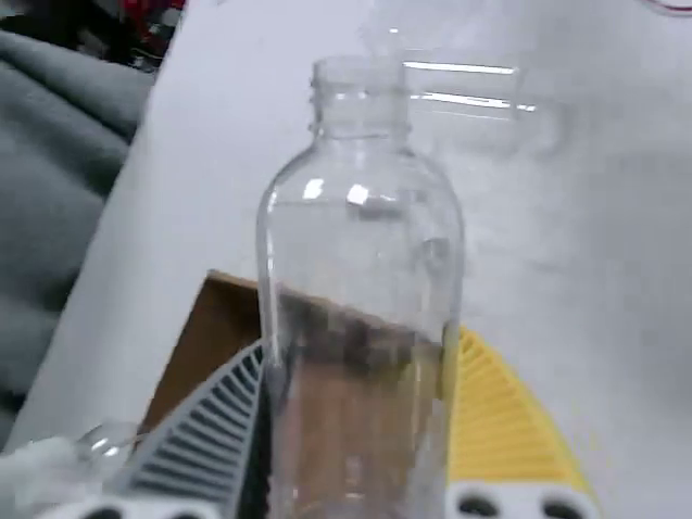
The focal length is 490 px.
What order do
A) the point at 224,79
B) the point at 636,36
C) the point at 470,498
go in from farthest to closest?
the point at 224,79
the point at 636,36
the point at 470,498

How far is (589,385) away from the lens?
0.765 feet

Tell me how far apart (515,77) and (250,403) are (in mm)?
287

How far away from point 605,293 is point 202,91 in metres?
0.445

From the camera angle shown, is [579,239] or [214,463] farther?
[579,239]

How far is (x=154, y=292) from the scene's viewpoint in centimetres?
45.0

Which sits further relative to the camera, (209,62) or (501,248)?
(209,62)

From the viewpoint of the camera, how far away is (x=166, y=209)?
0.486 m

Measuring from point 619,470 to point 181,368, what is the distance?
231mm

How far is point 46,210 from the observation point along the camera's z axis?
1.563 feet

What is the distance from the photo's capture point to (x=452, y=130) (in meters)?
0.326

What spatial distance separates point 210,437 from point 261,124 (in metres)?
0.395

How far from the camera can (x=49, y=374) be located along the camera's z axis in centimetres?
49.4

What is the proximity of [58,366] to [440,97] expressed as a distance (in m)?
0.440

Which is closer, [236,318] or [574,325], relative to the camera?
[574,325]

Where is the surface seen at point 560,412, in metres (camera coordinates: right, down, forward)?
(0.103, 0.074, 0.237)

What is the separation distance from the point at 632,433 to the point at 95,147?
0.518 m

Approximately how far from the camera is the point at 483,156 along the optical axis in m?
0.306

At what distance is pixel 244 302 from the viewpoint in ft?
1.055

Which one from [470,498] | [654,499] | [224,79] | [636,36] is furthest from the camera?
[224,79]

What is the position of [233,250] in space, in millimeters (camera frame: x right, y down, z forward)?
(-94, -8, 410)

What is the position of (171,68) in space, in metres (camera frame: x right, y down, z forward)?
(-0.208, -0.226, 0.587)

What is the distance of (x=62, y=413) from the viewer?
1.518 ft
